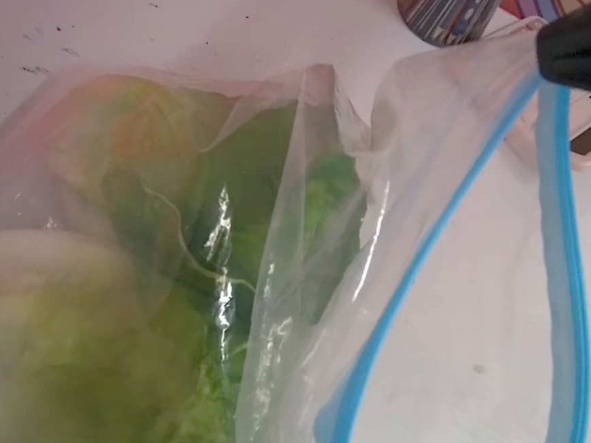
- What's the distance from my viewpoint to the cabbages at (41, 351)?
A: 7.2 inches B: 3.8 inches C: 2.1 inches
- A: 7.2 inches
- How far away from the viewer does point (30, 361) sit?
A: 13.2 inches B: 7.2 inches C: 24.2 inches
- B: 7.2 inches
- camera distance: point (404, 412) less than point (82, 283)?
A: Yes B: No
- B: No
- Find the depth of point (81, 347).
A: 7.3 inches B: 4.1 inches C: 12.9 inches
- A: 7.3 inches
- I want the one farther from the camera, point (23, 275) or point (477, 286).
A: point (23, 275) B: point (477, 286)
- B: point (477, 286)
